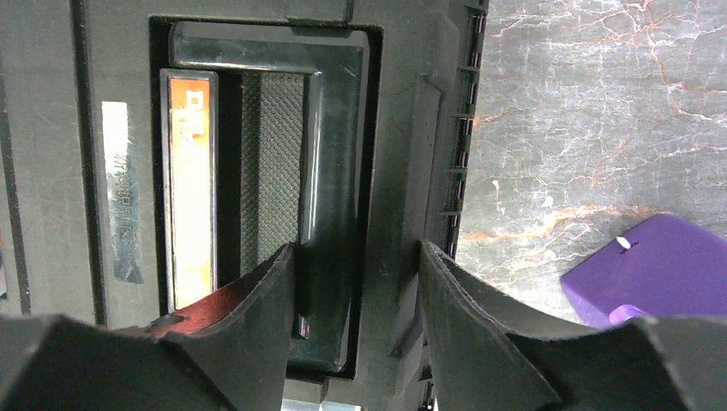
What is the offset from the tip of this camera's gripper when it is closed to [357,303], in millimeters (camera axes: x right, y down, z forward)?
(0, 19, -11)

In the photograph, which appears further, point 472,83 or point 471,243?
point 471,243

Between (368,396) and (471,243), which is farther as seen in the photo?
(471,243)

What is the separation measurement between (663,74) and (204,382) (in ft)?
1.216

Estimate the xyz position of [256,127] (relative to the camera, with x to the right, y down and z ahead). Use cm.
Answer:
(-3.8, -2.9, 13.5)

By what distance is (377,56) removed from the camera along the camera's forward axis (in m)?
0.121

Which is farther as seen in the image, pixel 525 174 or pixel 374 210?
pixel 525 174

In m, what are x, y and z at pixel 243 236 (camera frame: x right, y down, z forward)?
(-0.046, 0.012, 0.144)

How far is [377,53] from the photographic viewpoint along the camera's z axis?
0.120m

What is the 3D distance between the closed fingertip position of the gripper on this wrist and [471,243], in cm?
20.8

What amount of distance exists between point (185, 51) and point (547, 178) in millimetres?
289

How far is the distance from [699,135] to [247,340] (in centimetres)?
37.5

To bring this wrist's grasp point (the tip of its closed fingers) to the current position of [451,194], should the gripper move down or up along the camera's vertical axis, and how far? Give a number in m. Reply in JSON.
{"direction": "up", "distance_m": 0.023}

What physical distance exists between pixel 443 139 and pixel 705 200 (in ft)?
0.966

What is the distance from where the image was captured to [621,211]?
311 mm

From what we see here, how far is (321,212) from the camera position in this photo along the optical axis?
0.424ft

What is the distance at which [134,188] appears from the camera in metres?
0.137

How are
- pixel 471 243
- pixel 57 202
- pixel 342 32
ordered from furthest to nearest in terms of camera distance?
pixel 471 243, pixel 57 202, pixel 342 32

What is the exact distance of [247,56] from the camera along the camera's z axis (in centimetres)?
12.3

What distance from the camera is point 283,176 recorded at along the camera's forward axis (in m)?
0.136

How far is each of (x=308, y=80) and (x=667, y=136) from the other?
31.6 cm

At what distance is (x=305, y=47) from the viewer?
12.0cm

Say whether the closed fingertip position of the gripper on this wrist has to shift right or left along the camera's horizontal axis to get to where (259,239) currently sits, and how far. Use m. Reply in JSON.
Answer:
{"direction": "left", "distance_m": 0.038}

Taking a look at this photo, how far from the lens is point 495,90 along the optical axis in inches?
11.94

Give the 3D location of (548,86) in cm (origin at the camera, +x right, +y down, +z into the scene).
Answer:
(15.1, -9.8, 29.8)

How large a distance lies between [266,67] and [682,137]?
1.103 ft

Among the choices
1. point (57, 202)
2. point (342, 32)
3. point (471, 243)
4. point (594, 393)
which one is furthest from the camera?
point (471, 243)
